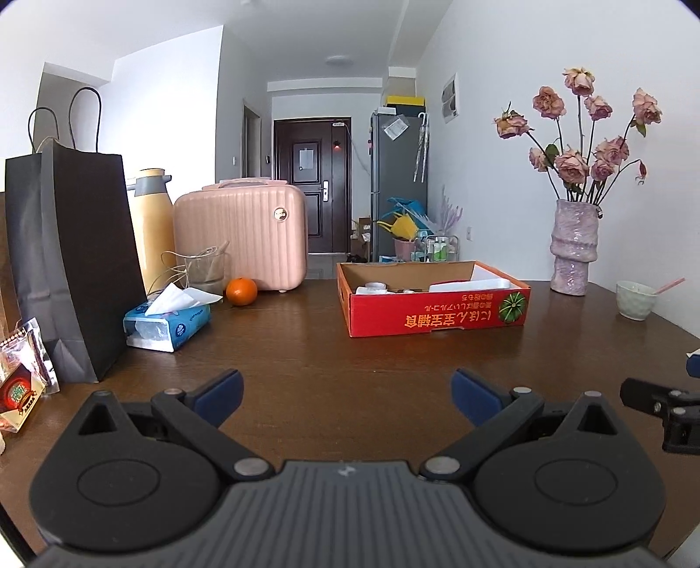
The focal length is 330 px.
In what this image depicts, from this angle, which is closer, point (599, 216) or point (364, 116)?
point (599, 216)

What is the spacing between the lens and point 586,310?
0.599m

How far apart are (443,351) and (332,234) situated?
4679 millimetres

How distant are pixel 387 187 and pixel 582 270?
2682mm

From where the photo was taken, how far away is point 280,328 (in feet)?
1.770

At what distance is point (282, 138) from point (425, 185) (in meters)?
2.616

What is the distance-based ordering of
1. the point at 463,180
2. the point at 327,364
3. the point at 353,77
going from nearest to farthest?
the point at 327,364 → the point at 463,180 → the point at 353,77

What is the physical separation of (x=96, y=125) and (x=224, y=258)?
134.63 inches

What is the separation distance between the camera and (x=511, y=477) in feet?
0.167

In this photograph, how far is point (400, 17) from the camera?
2.195 meters

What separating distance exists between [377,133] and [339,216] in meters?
2.039

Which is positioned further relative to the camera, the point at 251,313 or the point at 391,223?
the point at 391,223

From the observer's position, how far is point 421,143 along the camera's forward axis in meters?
2.989

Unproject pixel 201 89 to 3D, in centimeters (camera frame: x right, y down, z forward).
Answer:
(-135.2, -185.9, 236.6)

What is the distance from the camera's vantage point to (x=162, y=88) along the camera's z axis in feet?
7.642

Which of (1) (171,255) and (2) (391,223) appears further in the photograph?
(2) (391,223)

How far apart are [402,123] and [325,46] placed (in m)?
1.381

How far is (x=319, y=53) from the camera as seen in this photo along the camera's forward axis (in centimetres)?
314.6

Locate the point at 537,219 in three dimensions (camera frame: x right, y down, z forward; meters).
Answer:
(0.819, -0.313, 1.227)

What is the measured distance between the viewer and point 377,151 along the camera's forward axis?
3.050 metres

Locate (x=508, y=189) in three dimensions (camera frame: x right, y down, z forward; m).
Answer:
(0.814, -0.517, 1.469)

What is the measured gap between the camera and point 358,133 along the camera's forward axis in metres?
4.518

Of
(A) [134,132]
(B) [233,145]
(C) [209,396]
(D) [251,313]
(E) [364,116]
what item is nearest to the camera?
(C) [209,396]
